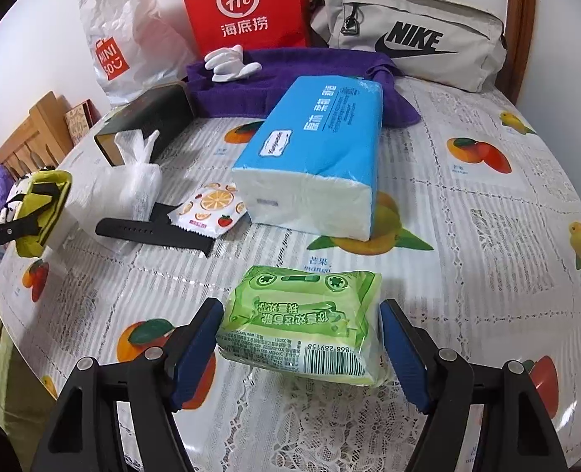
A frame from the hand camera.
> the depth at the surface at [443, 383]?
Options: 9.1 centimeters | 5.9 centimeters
5.9 centimeters
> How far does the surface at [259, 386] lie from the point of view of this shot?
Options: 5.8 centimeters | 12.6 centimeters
12.6 centimeters
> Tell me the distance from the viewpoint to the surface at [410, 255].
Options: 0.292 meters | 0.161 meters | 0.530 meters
0.161 meters
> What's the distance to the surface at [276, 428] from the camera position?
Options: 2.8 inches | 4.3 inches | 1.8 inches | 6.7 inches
4.3 inches
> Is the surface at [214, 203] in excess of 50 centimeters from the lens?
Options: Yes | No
No
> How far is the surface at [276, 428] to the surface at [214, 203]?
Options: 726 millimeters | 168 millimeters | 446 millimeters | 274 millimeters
168 millimeters
